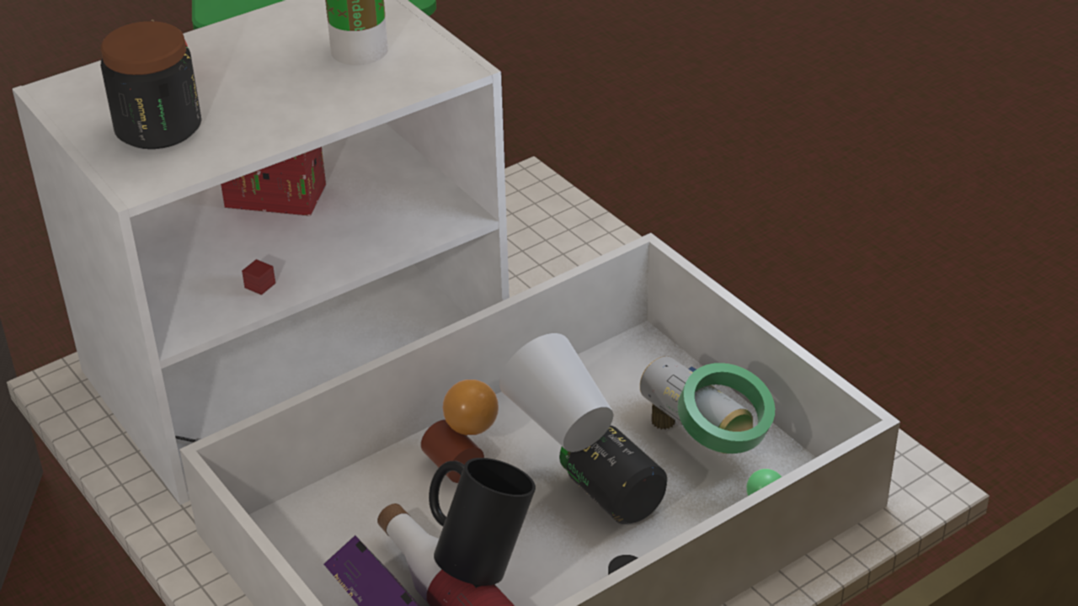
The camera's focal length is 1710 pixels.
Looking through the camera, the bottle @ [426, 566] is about 167 cm away.
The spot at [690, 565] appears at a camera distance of 162 cm.
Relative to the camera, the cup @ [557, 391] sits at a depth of 174 cm.
